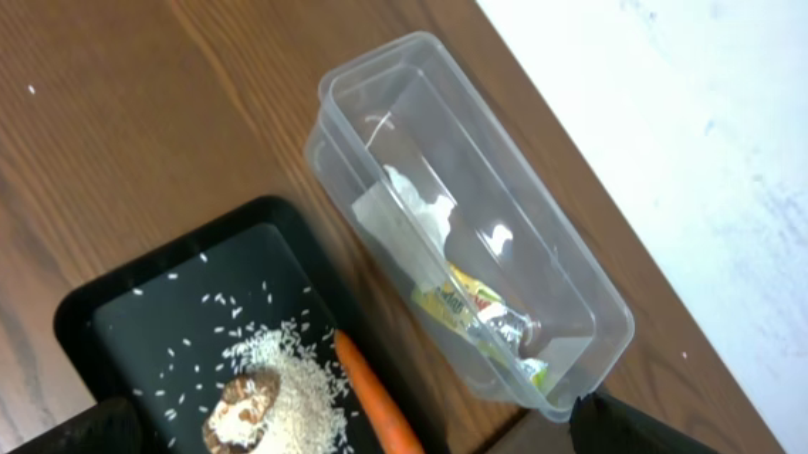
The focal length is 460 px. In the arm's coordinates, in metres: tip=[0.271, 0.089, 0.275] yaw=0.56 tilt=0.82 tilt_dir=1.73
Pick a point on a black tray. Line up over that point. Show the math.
Black tray: pixel (118, 325)
Spot straight below the gripper: (207, 396)
Offset right in the image: about -0.067 m
Offset up in the image: about 0.049 m
Image right, in the arm's axes = (cos(yaw), sin(yaw)) = (cos(0.56), sin(0.56)) = (0.847, 0.531)
Image up, in the arm's axes = (-sin(yaw), cos(yaw)) = (-0.531, 0.847)
Move = offset right * image right + offset up * image up = -0.067 * (0.847, 0.531) + 0.049 * (-0.531, 0.847) = (-0.083, 0.006) m
Goal = tip + move = (0.271, 0.089) + (-0.083, 0.006) = (0.188, 0.095) m
Length of the move = sqrt((-0.083)^2 + 0.006^2) = 0.083 m
Lined up already (within 0.02 m)? 0.083 >= 0.02, so no
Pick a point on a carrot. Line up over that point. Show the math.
Carrot: pixel (399, 441)
Spot straight below the gripper: (207, 396)
Offset right in the image: about 0.148 m
Offset up in the image: about -0.034 m
Image right, in the arm's axes = (cos(yaw), sin(yaw)) = (cos(0.56), sin(0.56)) = (0.847, 0.531)
Image up, in the arm's axes = (-sin(yaw), cos(yaw)) = (-0.531, 0.847)
Move = offset right * image right + offset up * image up = 0.148 * (0.847, 0.531) + (-0.034) * (-0.531, 0.847) = (0.143, 0.050) m
Goal = tip + move = (0.271, 0.089) + (0.143, 0.050) = (0.414, 0.139) m
Length of the move = sqrt(0.143^2 + 0.050^2) = 0.151 m
Lined up already (within 0.02 m)? 0.151 >= 0.02, so no
